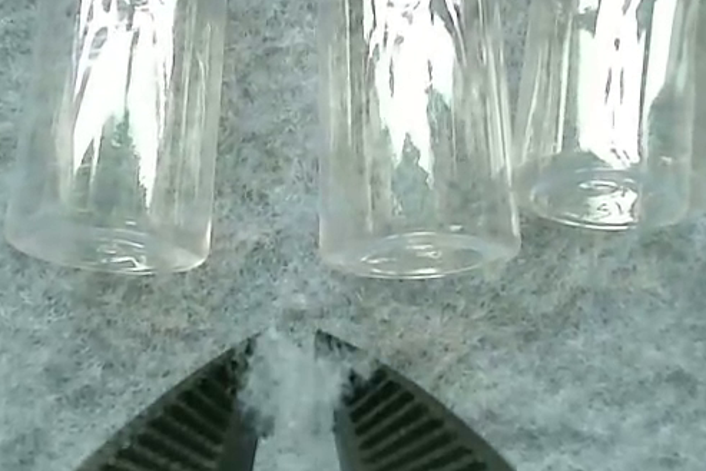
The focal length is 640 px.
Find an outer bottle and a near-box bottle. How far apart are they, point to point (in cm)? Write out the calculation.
Outer bottle: pixel (116, 98), depth ~ 13.4 cm
Near-box bottle: pixel (617, 68), depth ~ 14.3 cm
Offset in the image plane ~ 10.8 cm
Depth offset = 14.3 - 13.4 = 0.9 cm
Straight-line distance = sqrt(offset in the image plane**2 + depth offset**2) = sqrt(10.8**2 + 0.9**2) = 10.8 cm
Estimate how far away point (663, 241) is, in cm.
15.6
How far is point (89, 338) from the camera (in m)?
0.155
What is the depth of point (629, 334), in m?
0.150
